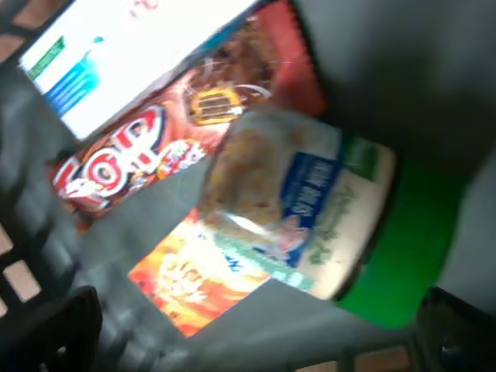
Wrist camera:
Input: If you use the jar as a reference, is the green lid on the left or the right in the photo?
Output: Right
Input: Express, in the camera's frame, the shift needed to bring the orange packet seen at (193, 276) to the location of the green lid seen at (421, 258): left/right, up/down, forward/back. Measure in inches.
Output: 3.3 in to the right, 1.0 in up, 2.8 in back
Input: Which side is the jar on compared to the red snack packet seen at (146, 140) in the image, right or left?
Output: Right
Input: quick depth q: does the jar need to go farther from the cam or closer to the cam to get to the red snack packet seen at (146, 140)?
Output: Farther
